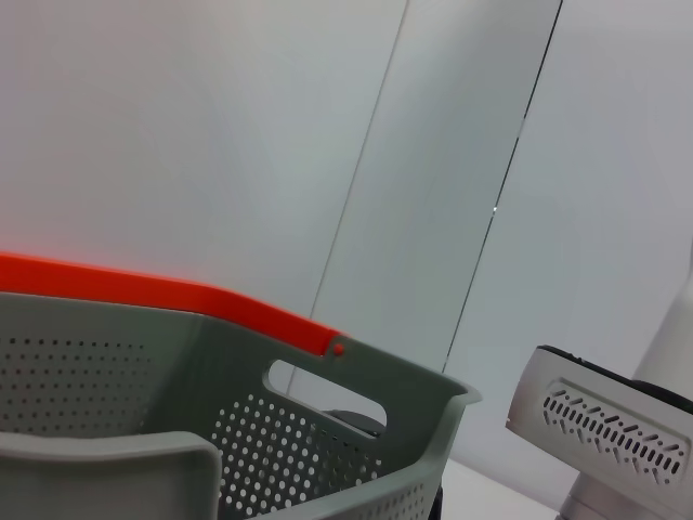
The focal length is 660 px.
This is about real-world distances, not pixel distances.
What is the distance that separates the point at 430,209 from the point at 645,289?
0.304 meters

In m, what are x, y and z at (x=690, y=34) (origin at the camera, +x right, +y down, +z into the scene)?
(0.471, -0.308, 0.892)

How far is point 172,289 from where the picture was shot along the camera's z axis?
0.509 meters

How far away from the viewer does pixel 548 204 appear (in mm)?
961

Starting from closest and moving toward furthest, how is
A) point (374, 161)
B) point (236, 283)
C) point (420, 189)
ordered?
point (236, 283) < point (374, 161) < point (420, 189)

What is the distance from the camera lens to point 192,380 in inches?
20.99

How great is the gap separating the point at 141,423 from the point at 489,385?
0.591 meters

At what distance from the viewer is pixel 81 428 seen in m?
0.475

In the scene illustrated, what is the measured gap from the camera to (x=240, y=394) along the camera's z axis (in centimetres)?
52.6

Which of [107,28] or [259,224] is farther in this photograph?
[259,224]

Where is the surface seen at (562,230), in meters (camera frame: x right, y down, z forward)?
(0.318, -0.048, 0.947)

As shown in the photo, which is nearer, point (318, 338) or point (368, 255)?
point (318, 338)

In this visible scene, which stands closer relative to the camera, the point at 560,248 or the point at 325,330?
the point at 325,330

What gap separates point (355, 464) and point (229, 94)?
30.2 centimetres

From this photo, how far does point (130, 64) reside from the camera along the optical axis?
0.449 meters

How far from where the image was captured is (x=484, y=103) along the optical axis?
0.921 metres

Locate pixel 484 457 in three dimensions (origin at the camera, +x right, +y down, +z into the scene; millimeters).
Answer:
(210, 281, 961)

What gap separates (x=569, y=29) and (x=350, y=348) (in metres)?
0.711

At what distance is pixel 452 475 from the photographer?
2.914 feet

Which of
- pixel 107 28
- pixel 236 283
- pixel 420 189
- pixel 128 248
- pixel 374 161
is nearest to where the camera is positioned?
pixel 107 28

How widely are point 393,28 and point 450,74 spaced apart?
154mm

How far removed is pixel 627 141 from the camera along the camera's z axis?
91.7 cm

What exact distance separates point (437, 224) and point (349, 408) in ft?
0.922
